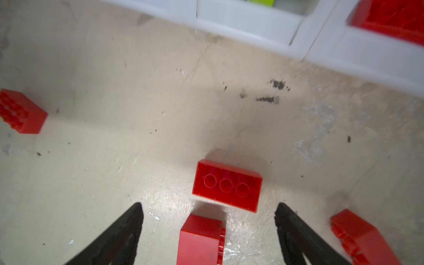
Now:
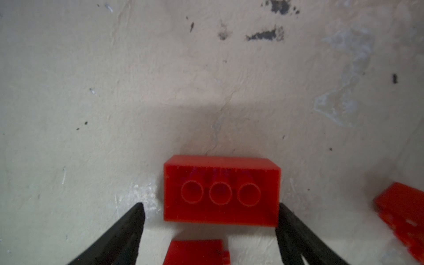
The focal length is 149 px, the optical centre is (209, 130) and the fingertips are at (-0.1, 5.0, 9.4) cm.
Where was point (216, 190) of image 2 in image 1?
[224, 183]
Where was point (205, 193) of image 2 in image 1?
[217, 183]
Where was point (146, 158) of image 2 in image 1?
[185, 157]
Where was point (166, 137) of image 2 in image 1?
[199, 147]
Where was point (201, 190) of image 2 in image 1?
[215, 181]
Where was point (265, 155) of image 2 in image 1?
[258, 171]
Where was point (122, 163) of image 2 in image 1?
[170, 158]
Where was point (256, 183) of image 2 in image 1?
[247, 184]
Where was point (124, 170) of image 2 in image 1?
[171, 162]
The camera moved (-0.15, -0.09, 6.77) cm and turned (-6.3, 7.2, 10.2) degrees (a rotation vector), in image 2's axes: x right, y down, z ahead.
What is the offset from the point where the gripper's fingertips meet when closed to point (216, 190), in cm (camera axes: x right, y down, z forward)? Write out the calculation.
In image 1: (224, 183)
Lens distortion: small
Corrected for the turn = (224, 183) rotated by (6.3, -7.2, -10.2) degrees = (212, 163)
Disparity in y = 163 − 190 = -27 px
Pixels from centre = 163 − 130 = 33 px
Depth = (focal length × move down − pixels from centre × move ahead) ÷ disparity = (149 × (-0.09) − 33 × 6.77) ÷ (-27) = (-13.41 − 223.41) ÷ (-27) = -236.82 ÷ (-27) = 8.8 cm
Right of the camera ≈ 0.4 cm
Down from the camera ≈ 3.2 cm
Offset = (right, down, depth) − fingertips = (0.4, 3.2, 8.8) − (-0.1, 5.0, 9.4) = (0.5, -1.8, -0.6) cm
If I closed now, would that point be between the fingertips? no
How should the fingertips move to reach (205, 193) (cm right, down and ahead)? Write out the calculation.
In image 1: (217, 183)
Lens distortion: small
Corrected for the turn = (217, 183) rotated by (6.3, -7.2, -10.2) degrees = (206, 165)
Disparity in y = 165 − 193 = -28 px
Pixels from centre = 165 − 130 = 35 px
Depth = (focal length × move down − pixels from centre × move ahead) ÷ disparity = (149 × (-0.09) − 35 × 6.77) ÷ (-28) = (-13.41 − 236.95) ÷ (-28) = -250.36 ÷ (-28) = 8.9 cm
Right of the camera ≈ -0.2 cm
Down from the camera ≈ 3.5 cm
Offset = (right, down, depth) − fingertips = (-0.2, 3.5, 8.9) − (-0.1, 5.0, 9.4) = (-0.1, -1.5, -0.5) cm
If I closed now, would that point be between the fingertips? maybe
